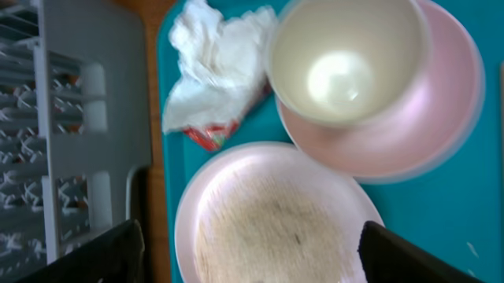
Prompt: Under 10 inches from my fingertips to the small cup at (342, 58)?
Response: yes

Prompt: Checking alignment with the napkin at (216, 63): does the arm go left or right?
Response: Easy: left.

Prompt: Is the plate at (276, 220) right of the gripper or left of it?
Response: That's right.

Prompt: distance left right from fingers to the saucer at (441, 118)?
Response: It comes to 11.9 centimeters right.

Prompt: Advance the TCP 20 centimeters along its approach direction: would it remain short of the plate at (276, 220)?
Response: no

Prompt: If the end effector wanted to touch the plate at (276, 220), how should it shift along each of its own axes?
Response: Using the gripper's own axes, the move from the fingertips to the plate at (276, 220) is 2.3 centimeters right, 8.8 centimeters down and 10.6 centimeters forward.

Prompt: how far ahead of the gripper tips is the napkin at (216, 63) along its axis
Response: I'd say 15.8 centimeters.

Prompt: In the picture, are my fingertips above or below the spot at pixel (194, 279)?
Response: In the picture, the fingertips are above the spot at pixel (194, 279).

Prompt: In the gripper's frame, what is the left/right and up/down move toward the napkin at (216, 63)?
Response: It's 3.0 centimeters left and 4.0 centimeters up in the gripper's frame.

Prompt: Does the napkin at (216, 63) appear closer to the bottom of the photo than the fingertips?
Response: No.

